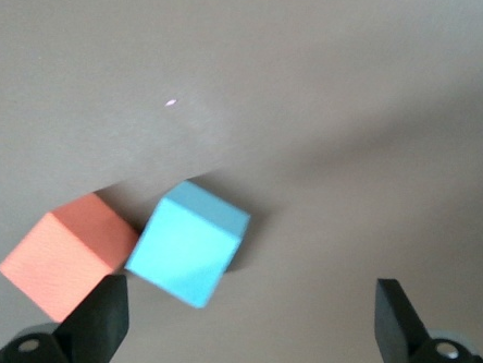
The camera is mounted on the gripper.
To pick up the light blue block at 189,242, how wide is it across, in m? Answer in a sentence. -> The physical width of the light blue block at 189,242 comes out to 0.063 meters.
Estimate how far the light blue block at 189,242 lies from the pink block at 81,242 in the physical scene. [m] Answer in a sentence. -> The Euclidean distance from the pink block at 81,242 to the light blue block at 189,242 measures 0.077 meters.
Need depth of the pink block at 81,242 from the camera. [m] Answer in a sentence. -> From where the picture was taken, the pink block at 81,242 is about 0.295 meters away.
